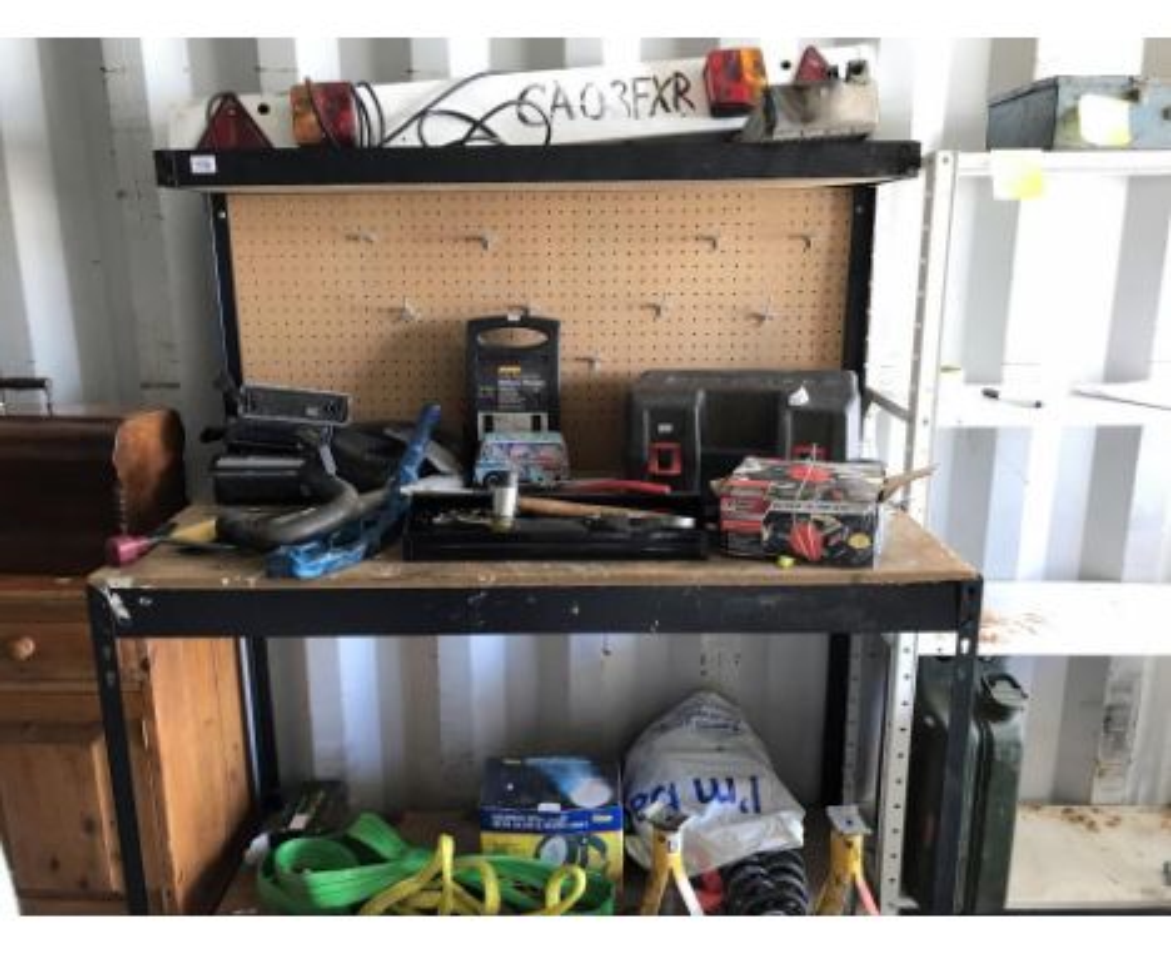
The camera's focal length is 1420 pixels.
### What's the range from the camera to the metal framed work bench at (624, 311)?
2.2m

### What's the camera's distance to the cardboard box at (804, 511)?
1.8m

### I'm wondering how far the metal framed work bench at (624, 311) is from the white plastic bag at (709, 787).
0.8m

